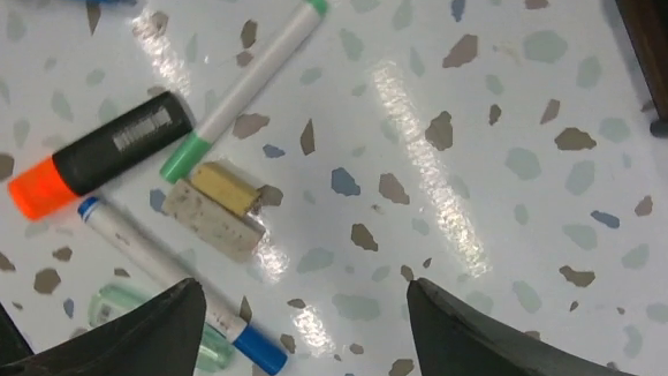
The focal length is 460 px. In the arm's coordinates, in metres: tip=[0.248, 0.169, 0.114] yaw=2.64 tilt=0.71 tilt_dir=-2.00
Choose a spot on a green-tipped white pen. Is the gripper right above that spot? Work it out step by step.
Green-tipped white pen: pixel (311, 12)
Going straight down, the gripper lands at: (318, 233)
Error right in the picture ≈ -0.003 m
Error up in the picture ≈ 0.112 m
Picture right, in the arm's axes = (cos(yaw), sin(yaw)) = (cos(2.64), sin(2.64)) = (-0.877, 0.481)
Picture up, in the arm's axes = (-sin(yaw), cos(yaw)) = (-0.481, -0.877)
Move = error right × picture right + error up × picture up = -0.003 × (-0.877, 0.481) + 0.112 × (-0.481, -0.877) = (-0.051, -0.100) m
Target = tip + move = (0.248, 0.169) + (-0.051, -0.100) = (0.197, 0.069) m
Length of the move = √((-0.051)² + (-0.100)²) = 0.112 m
Lined up (within 0.02 m)? 0.112 ≥ 0.02, so no
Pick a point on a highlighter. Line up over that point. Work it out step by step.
Highlighter: pixel (106, 152)
Going straight down, the gripper lands at: (318, 233)
Error right in the picture ≈ -0.112 m
Error up in the picture ≈ 0.044 m
Picture right, in the arm's axes = (cos(yaw), sin(yaw)) = (cos(2.64), sin(2.64)) = (-0.877, 0.481)
Picture up, in the arm's axes = (-sin(yaw), cos(yaw)) = (-0.481, -0.877)
Move = error right × picture right + error up × picture up = -0.112 × (-0.877, 0.481) + 0.044 × (-0.481, -0.877) = (0.077, -0.092) m
Target = tip + move = (0.248, 0.169) + (0.077, -0.092) = (0.325, 0.077) m
Length of the move = √(0.077² + (-0.092)²) = 0.120 m
Lined up before the move (within 0.02 m)? 0.120 ≥ 0.02, so no
